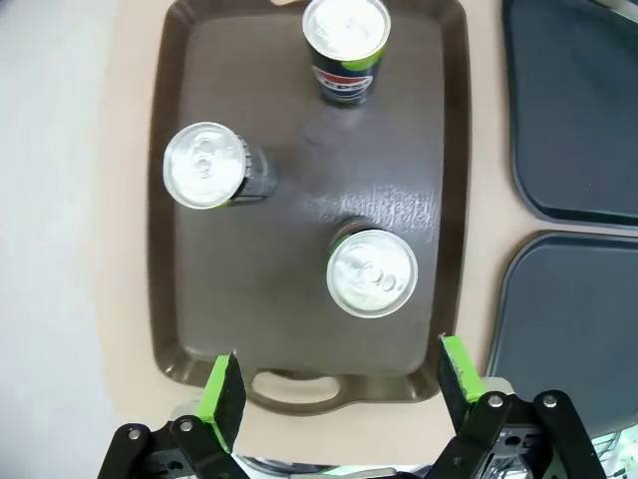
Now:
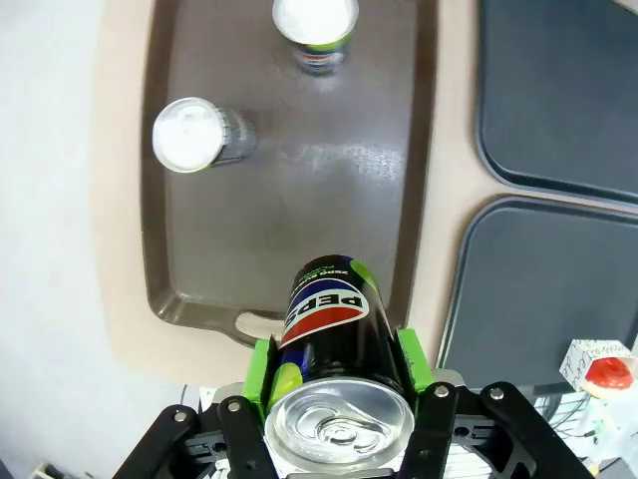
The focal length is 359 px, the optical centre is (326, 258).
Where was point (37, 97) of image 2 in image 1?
[38, 129]
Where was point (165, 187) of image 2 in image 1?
[175, 233]
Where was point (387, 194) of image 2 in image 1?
[422, 236]
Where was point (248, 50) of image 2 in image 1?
[266, 80]
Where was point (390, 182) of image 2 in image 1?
[425, 222]
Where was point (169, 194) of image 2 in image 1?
[179, 239]
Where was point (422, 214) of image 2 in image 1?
[461, 256]
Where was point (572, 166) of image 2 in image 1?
[607, 195]
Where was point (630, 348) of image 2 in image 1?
out of view
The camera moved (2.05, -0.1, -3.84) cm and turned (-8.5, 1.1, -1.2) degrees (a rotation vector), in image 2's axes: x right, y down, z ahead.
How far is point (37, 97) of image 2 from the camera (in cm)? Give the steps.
Match in image 1: (38, 129)
Lens distortion: too large to triangulate
Estimated depth ≈ 31.7 cm
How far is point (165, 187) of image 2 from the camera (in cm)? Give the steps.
Match in image 1: (175, 233)
Lens distortion: too large to triangulate
Estimated depth ≈ 35.4 cm
